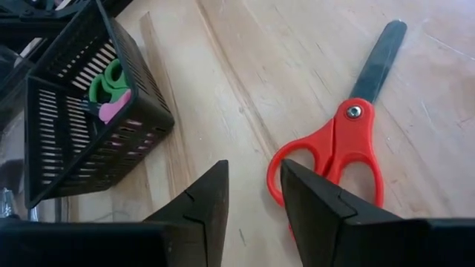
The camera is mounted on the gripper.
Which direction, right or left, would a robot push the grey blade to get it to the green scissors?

Left

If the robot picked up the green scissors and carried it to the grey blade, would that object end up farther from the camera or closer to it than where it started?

Closer

